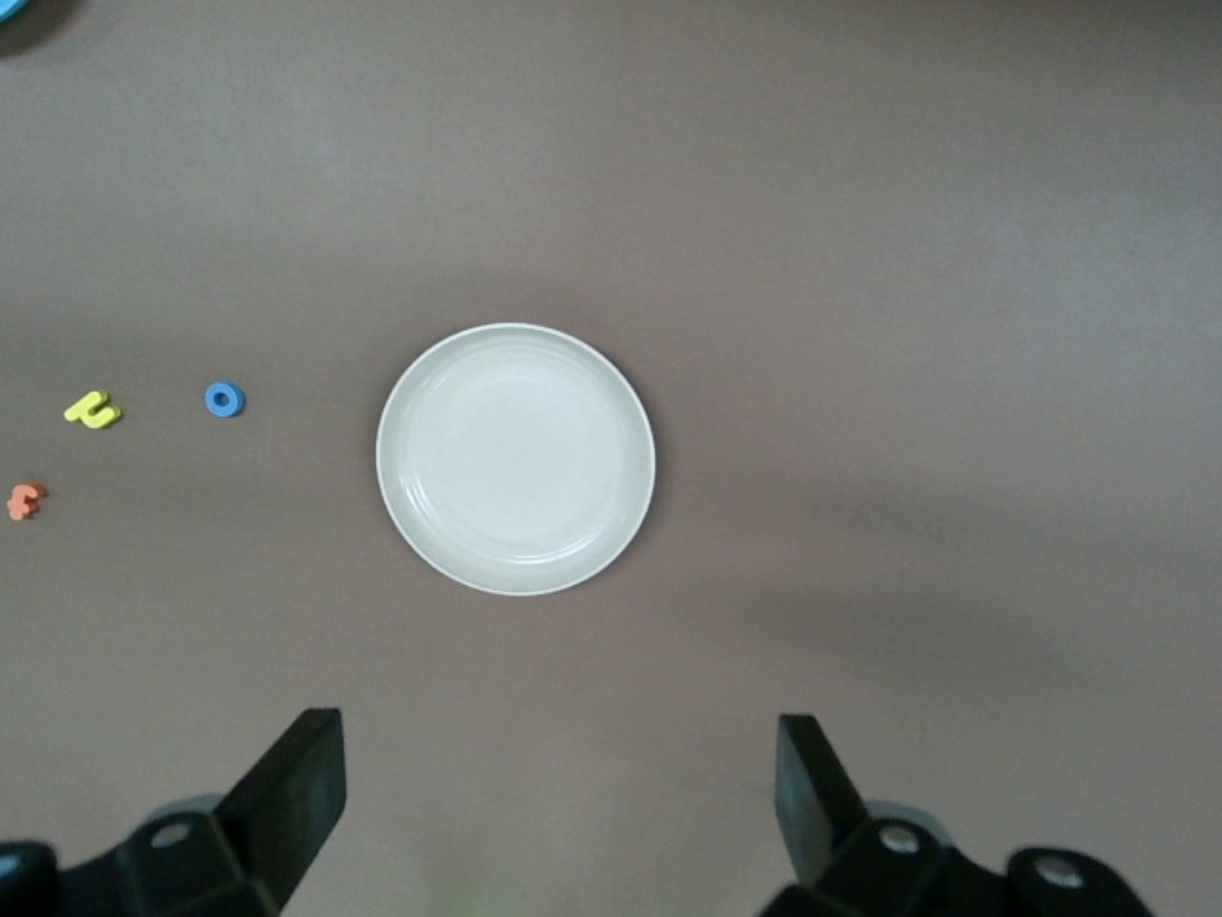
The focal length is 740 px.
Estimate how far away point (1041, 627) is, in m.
0.571
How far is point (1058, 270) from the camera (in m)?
0.511
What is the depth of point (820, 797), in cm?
11.7
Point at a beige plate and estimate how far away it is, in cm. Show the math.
Pixel: (516, 461)
Endpoints: (416, 360), (615, 559)
Size in the image = √((615 − 416)² + (559 − 360)²) = 281 px
True size ≈ 20.1 cm
Depth = focal length × true size ÷ size in the image = 740 × 20.1 ÷ 281 = 52.9 cm
